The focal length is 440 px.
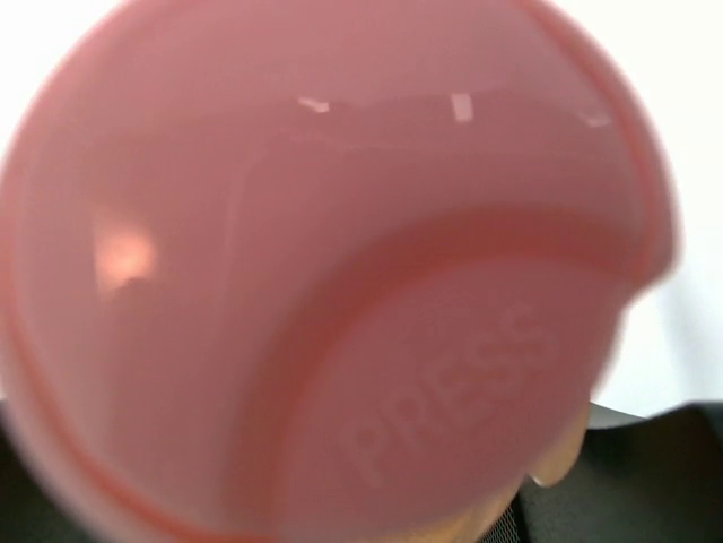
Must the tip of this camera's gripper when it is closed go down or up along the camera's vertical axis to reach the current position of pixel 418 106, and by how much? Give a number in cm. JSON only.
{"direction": "up", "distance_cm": 11.6}

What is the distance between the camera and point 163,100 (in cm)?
24.9

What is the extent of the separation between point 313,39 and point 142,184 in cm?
13.1

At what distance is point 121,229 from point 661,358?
0.934ft

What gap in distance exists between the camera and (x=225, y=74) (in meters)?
0.25

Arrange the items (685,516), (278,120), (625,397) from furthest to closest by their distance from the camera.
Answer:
(278,120)
(625,397)
(685,516)

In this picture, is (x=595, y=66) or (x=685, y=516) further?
(x=595, y=66)

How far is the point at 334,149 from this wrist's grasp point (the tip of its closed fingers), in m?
0.13

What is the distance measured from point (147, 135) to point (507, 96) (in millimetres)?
209

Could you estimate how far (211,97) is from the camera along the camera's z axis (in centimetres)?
25.0

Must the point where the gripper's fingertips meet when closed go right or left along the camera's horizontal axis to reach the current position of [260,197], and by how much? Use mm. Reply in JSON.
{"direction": "left", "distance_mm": 54}

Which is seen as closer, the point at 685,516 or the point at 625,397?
the point at 685,516

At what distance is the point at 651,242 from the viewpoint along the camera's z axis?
9.36 inches

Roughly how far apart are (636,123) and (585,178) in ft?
0.14

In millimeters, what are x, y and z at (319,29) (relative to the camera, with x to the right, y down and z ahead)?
(-28, -147, 264)

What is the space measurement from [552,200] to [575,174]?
2.2 centimetres

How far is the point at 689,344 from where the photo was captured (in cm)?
22.4

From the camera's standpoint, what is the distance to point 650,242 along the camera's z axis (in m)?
0.24

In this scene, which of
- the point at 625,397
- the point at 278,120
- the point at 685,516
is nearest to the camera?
the point at 685,516

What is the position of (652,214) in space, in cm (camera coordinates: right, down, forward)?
(15.9, -3.4, 24.3)

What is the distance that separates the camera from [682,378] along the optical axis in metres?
0.22

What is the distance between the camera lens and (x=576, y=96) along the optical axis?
0.26 meters

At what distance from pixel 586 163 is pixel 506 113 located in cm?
5.5

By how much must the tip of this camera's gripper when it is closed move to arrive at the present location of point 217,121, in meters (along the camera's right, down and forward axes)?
(-0.081, -0.104, 0.097)

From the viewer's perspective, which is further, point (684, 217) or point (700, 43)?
point (700, 43)

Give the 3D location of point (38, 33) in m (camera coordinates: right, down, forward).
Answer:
(-0.187, -0.138, 0.251)

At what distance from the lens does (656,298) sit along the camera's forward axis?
0.751ft
